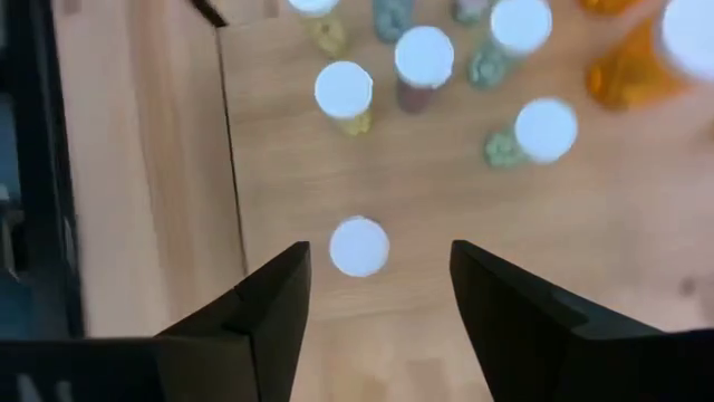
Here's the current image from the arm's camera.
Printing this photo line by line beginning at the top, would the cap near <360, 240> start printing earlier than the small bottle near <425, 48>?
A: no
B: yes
A
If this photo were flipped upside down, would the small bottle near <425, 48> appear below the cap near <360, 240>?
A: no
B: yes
B
